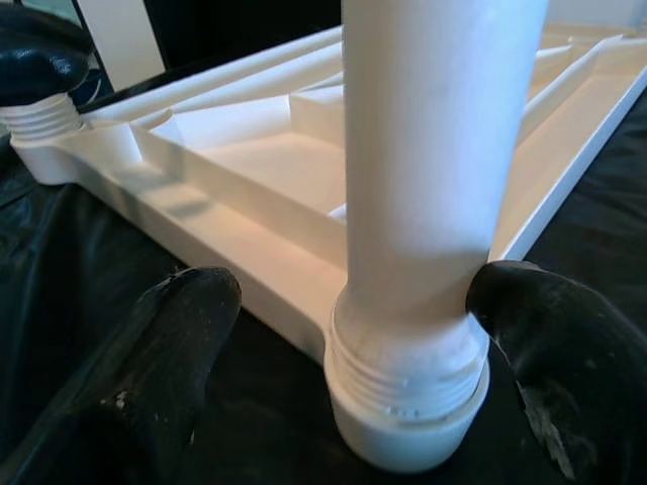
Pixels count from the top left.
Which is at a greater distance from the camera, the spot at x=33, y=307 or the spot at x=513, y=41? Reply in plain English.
The spot at x=33, y=307 lies farther out.
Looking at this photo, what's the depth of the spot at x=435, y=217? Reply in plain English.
It's 3.3 in away.
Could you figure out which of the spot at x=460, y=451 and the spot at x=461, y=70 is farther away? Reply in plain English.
Looks like the spot at x=460, y=451.
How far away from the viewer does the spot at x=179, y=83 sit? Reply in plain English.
Looks like 12.5 in.
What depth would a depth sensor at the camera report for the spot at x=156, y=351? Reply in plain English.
Looks like 2.6 in.
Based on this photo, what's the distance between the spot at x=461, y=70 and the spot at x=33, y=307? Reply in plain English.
About 8.9 in apart.
